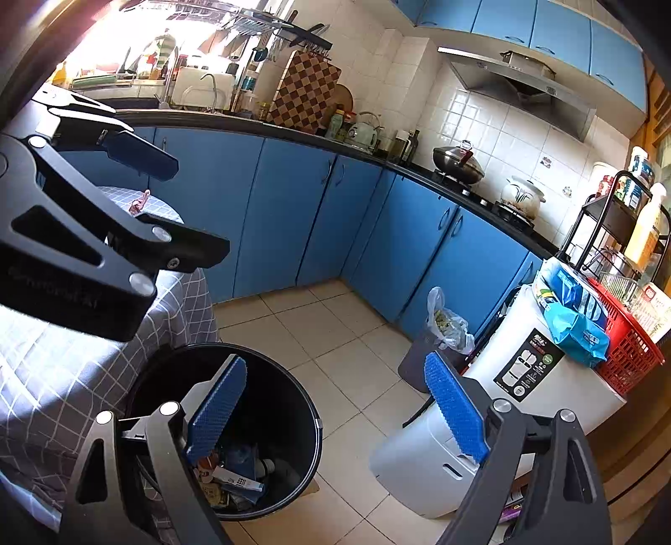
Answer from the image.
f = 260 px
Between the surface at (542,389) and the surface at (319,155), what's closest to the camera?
surface at (542,389)
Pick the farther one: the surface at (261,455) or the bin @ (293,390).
surface at (261,455)
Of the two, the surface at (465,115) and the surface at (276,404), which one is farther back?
surface at (465,115)
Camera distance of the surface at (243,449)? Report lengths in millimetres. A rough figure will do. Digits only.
344
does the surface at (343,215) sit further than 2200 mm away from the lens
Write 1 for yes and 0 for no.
0
